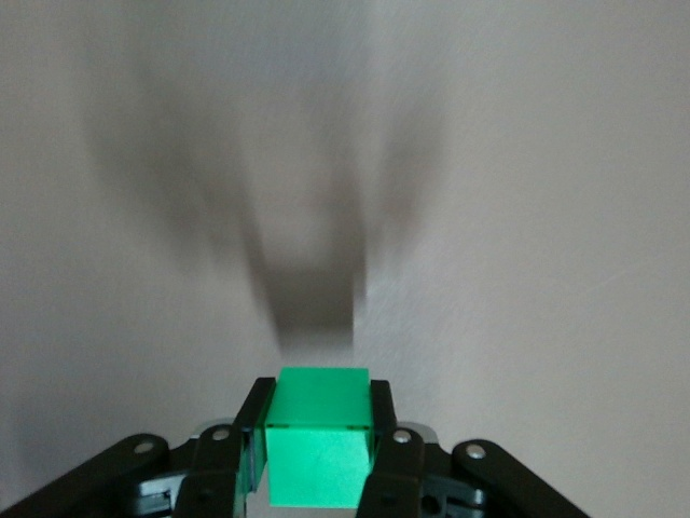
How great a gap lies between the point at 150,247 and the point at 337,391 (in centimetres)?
10.7

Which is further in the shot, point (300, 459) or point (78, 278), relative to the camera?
point (78, 278)

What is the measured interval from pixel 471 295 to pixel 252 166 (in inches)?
4.46

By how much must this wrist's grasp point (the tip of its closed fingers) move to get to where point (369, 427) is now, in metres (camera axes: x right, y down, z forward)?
(0.016, -0.014, -0.042)

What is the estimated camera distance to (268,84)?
6.38 inches

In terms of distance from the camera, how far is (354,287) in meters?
0.193

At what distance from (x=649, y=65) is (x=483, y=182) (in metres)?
0.074

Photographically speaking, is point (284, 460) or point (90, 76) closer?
point (284, 460)

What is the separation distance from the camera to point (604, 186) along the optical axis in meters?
0.177

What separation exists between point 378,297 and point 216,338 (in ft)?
0.263

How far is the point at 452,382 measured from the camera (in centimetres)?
21.4

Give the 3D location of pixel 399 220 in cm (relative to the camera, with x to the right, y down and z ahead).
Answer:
(2.2, -1.9, 18.2)

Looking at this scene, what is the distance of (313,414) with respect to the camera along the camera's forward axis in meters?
0.126

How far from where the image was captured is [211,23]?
0.154m

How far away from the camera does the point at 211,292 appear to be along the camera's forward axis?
0.191 meters

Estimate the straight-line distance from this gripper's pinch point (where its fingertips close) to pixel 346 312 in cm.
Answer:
5.3

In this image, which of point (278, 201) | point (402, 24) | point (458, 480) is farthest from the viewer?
point (278, 201)

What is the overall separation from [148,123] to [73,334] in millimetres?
106

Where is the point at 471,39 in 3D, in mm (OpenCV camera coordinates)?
(47, -85, 157)

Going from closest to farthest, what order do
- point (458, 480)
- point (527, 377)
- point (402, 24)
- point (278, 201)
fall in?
1. point (458, 480)
2. point (402, 24)
3. point (278, 201)
4. point (527, 377)

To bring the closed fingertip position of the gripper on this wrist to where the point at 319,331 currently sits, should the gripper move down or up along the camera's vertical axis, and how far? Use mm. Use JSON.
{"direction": "up", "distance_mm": 29}

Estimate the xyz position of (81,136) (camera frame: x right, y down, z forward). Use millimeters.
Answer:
(-108, -51, 167)

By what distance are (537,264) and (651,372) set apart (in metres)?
0.088

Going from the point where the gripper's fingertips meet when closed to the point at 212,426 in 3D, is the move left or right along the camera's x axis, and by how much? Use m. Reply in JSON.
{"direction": "left", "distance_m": 0.030}

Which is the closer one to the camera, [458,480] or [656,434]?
[458,480]

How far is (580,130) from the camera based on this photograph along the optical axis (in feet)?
0.554

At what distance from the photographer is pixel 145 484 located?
0.103 metres
